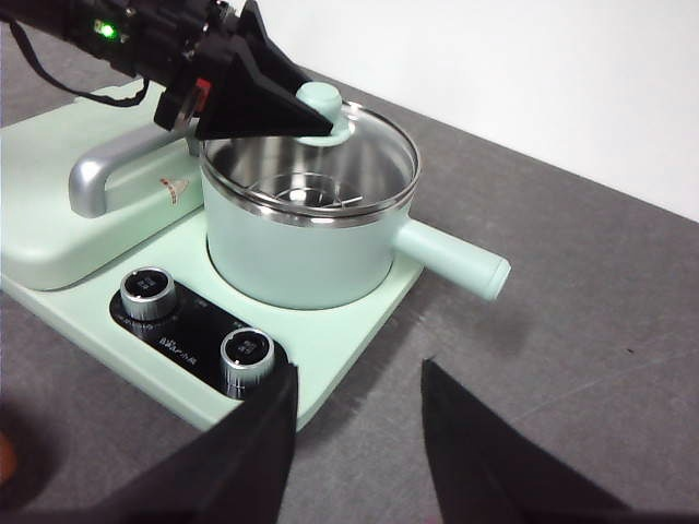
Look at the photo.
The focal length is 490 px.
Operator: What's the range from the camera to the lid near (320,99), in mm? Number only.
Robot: 320
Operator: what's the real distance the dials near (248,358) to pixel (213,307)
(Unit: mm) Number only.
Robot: 62
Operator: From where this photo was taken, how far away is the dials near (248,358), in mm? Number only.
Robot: 302
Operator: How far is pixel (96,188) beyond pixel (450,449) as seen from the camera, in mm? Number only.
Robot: 244
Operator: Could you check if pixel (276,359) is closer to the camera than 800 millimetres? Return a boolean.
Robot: True
